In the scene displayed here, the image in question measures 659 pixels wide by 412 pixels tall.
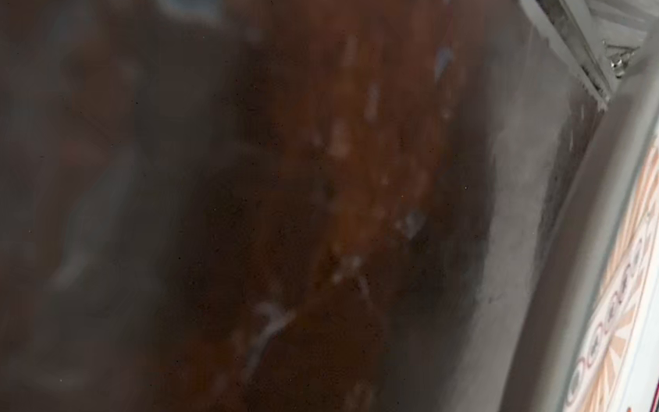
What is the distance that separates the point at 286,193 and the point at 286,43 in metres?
0.01

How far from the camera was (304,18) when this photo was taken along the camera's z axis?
0.05m

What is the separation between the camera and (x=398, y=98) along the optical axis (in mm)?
65

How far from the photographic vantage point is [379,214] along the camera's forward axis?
67 mm

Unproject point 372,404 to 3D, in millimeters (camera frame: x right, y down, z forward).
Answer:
(6, 27, 75)

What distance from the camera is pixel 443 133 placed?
7.6 centimetres

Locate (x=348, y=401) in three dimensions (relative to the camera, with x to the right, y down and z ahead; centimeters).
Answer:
(0.3, 2.4, 6.9)

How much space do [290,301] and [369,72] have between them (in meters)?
0.02

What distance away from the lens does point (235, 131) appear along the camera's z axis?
0.150 feet

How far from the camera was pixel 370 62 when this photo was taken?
0.193 ft

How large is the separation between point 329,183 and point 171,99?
0.77 inches

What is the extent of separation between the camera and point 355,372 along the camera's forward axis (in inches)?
2.72

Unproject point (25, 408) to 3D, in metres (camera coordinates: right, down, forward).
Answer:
(-0.017, 0.012, 0.036)

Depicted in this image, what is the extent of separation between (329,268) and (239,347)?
0.044 feet

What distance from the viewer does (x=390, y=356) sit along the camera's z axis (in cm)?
7.6

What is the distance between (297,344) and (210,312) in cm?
1.3

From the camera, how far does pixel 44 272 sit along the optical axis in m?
0.04
